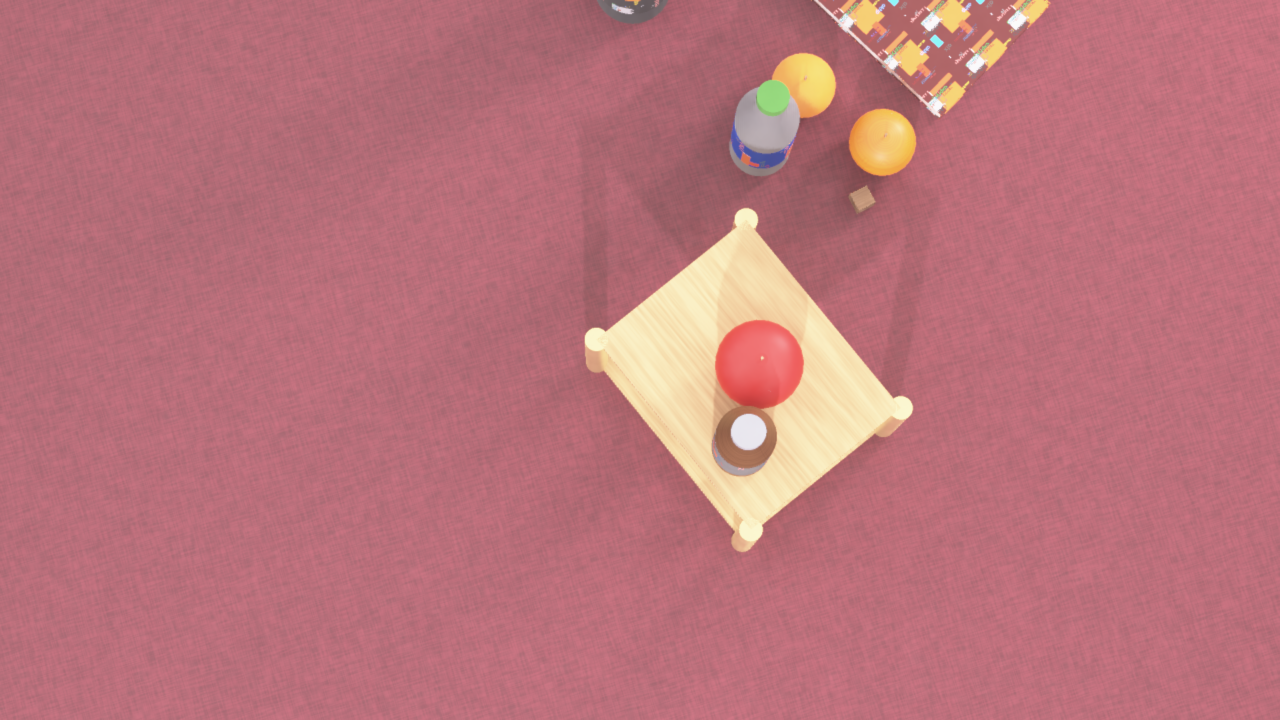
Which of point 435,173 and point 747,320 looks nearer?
point 747,320

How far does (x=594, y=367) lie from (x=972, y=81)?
466mm

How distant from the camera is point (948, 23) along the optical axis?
2852 millimetres

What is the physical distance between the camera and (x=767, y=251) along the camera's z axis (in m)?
2.671

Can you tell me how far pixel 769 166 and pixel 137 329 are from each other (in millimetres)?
632

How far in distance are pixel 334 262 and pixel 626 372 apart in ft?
1.158

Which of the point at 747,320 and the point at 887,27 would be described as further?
the point at 887,27

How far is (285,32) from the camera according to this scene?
2862 mm

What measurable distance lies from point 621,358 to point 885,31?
45.4 centimetres

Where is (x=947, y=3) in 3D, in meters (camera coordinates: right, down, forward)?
(0.301, -0.349, 2.855)

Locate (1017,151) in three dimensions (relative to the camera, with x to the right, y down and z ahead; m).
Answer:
(0.370, -0.204, 2.856)

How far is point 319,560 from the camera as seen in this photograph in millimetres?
2799

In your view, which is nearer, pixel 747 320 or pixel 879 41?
pixel 747 320

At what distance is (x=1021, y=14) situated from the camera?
2.854 m

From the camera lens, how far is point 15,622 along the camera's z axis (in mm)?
2788

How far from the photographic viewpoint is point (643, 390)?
265.4 centimetres

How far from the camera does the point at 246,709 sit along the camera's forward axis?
278.1cm
